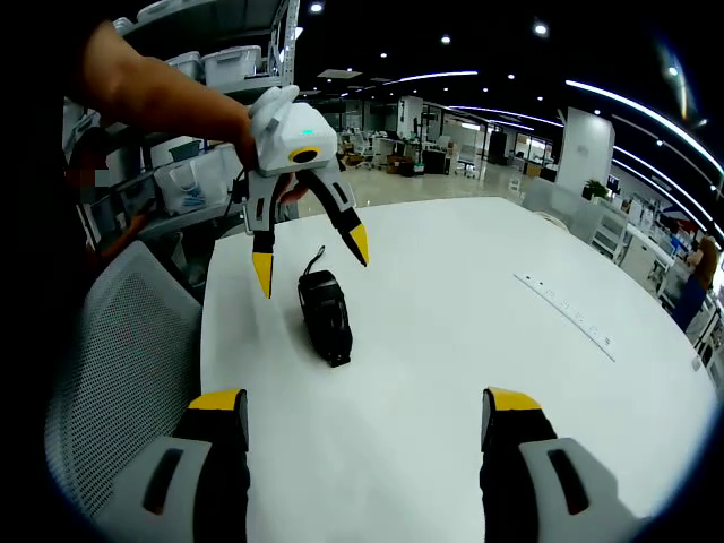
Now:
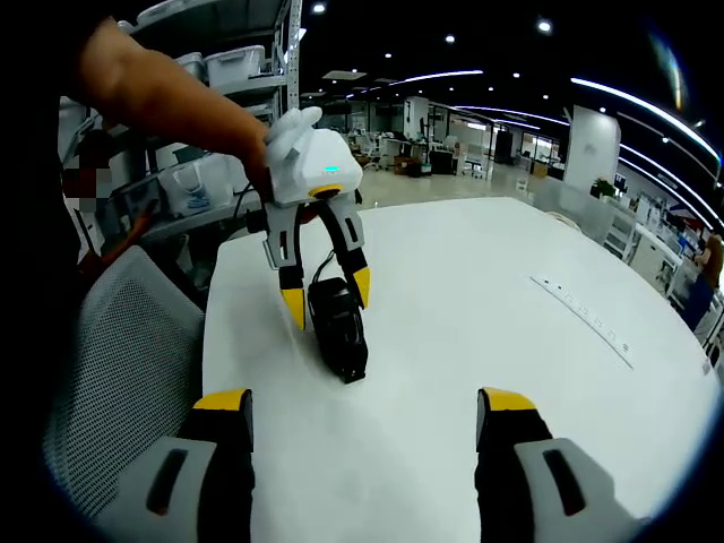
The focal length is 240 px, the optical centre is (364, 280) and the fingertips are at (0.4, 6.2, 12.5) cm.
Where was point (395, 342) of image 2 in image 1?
[382, 336]
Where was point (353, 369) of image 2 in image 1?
[339, 354]
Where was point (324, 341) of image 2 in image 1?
[312, 327]
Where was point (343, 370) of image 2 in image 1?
[330, 355]
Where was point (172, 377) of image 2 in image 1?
[172, 368]
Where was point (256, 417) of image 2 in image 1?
[251, 417]
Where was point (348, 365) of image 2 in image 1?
[335, 351]
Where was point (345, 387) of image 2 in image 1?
[332, 373]
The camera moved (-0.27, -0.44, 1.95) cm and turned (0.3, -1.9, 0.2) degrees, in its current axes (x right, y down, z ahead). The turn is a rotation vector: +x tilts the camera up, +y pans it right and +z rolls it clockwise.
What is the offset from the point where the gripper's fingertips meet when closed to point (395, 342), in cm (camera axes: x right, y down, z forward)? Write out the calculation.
Same point in image 1: (382, 336)
Lens distortion: small
Without the rotation = (382, 336) rotated by (-0.3, 1.9, -0.2) degrees = (390, 337)
Parallax in x = 390 - 395 = -5 px, too small to triangulate
Estimated depth ≈ 28.7 cm
Right of the camera ≈ 3.8 cm
Down from the camera ≈ 7.6 cm
From the fingertips = (right, down, depth) - fingertips = (3.8, 7.6, 28.7) - (0.4, 6.2, 12.5) = (3.4, 1.4, 16.2) cm
Would the fingertips close on that exact spot? no
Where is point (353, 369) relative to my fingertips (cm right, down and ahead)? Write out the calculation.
Same point in image 1: (339, 354)
Lens distortion: too large to triangulate
Estimated depth ≈ 23.6 cm
Right of the camera ≈ -1.1 cm
Down from the camera ≈ 9.2 cm
From the fingertips = (right, down, depth) - fingertips = (-1.1, 9.2, 23.6) - (0.4, 6.2, 12.5) = (-1.5, 3.0, 11.1) cm
Would the fingertips close on that exact spot? no
